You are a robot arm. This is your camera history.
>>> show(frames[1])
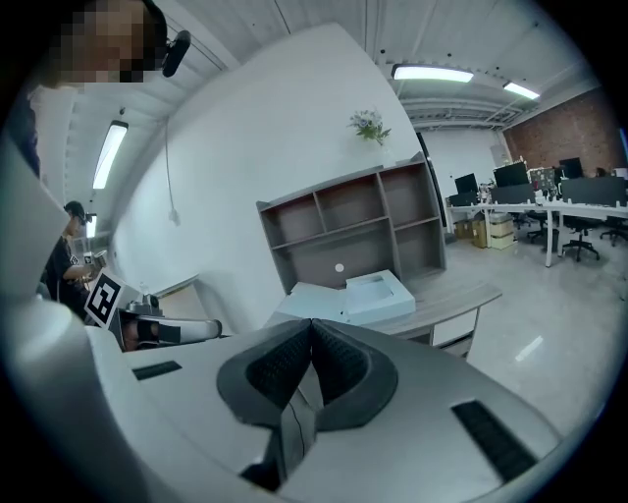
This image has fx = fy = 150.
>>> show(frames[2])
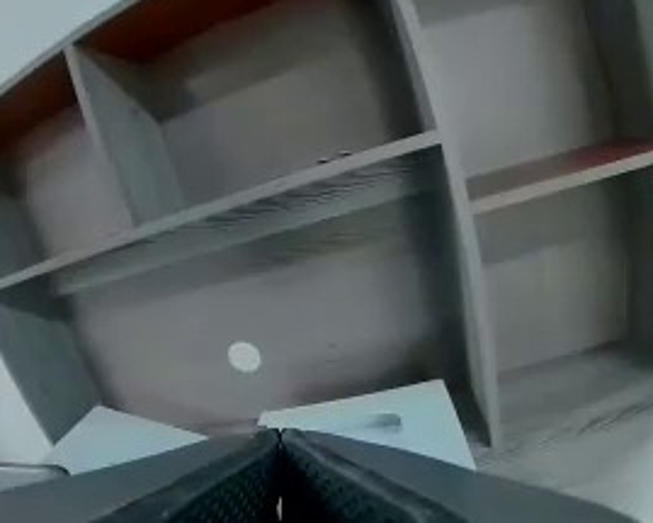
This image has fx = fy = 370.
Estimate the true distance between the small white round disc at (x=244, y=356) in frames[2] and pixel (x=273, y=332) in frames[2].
6.3 cm
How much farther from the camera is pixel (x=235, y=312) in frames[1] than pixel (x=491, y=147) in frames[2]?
71.8 cm
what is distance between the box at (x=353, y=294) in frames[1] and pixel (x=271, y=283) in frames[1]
56.8 cm
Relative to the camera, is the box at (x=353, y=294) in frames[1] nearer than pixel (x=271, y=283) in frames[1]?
yes
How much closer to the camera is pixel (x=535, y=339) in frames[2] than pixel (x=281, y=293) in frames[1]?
51.4 cm
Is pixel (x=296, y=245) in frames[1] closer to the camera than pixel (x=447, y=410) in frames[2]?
no
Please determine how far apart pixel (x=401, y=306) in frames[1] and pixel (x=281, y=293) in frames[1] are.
75.9 cm
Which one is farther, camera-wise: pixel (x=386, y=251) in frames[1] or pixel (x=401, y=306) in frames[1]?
pixel (x=386, y=251) in frames[1]
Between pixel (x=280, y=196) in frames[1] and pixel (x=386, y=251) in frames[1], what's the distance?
69.5 cm
